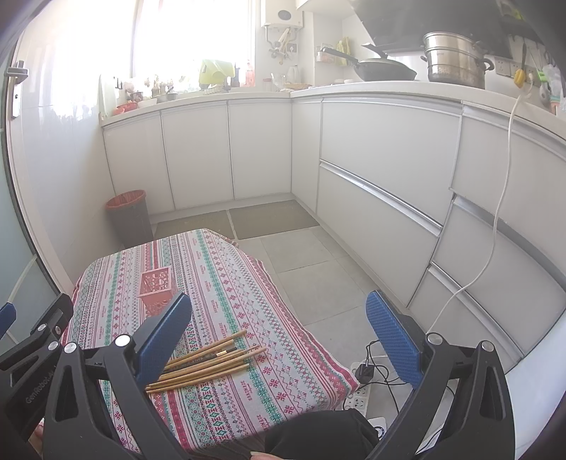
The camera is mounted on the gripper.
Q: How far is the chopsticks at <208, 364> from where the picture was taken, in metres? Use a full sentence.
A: The z-distance from the camera to the chopsticks at <208, 364> is 0.334 m.
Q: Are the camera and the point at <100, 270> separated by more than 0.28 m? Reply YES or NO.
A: YES
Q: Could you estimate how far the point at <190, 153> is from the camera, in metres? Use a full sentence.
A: Along the camera's viewing axis, the point at <190, 153> is 1.177 m out.
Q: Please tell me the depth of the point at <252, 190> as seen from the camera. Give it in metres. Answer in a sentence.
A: The distance from the camera to the point at <252, 190> comes out to 1.448 m.
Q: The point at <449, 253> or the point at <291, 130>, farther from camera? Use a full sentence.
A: Of the point at <449, 253> and the point at <291, 130>, the more distant from the viewpoint is the point at <291, 130>.
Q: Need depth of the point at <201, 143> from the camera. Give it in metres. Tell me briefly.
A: The point at <201, 143> is at a depth of 1.172 m.
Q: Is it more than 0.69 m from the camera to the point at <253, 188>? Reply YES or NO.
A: YES
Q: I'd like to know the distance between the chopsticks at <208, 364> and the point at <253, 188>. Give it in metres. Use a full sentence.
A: The distance from the chopsticks at <208, 364> to the point at <253, 188> is 1.238 m.
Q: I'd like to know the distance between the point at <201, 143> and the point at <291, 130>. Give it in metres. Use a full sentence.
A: Taking depth into account, the point at <201, 143> and the point at <291, 130> are 0.577 m apart.
